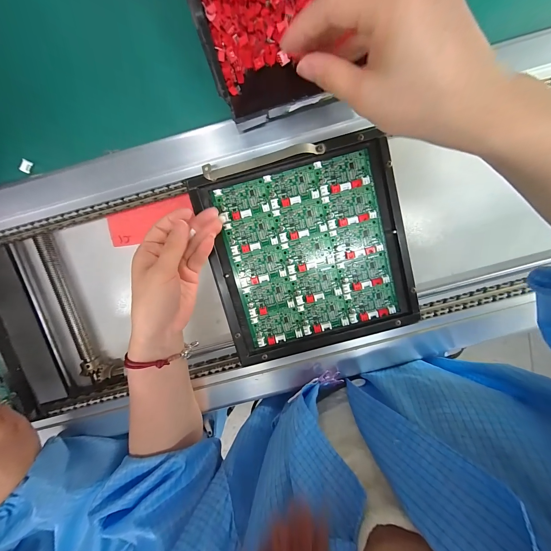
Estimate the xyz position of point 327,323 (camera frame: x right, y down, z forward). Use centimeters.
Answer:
(6.5, 6.0, 29.9)

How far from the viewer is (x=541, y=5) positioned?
0.242 metres

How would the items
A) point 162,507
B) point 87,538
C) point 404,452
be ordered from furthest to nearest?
point 87,538
point 162,507
point 404,452

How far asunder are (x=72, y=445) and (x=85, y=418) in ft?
0.127

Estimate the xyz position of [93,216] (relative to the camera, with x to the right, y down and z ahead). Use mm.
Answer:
(-230, -75, 302)

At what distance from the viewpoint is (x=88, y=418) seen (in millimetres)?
308

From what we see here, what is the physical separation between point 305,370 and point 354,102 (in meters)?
0.281

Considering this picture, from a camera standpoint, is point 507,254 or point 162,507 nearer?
point 162,507

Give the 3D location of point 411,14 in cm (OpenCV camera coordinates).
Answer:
(6.0, -11.6, 10.6)

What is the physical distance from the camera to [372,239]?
28.4cm

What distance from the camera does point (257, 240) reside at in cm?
28.2

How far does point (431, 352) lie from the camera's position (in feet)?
1.005

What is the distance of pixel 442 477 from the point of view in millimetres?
153

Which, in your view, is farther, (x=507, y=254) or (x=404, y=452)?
(x=507, y=254)

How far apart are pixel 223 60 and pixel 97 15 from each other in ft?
0.645

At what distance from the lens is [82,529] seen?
0.809 feet

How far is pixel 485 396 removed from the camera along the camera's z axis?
19.0cm

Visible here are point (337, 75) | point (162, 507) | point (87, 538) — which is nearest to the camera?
point (337, 75)

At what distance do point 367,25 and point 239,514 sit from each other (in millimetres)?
354

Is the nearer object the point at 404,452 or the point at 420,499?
the point at 420,499

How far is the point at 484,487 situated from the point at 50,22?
0.544 meters

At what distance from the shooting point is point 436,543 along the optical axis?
131 mm

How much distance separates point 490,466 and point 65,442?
0.404m
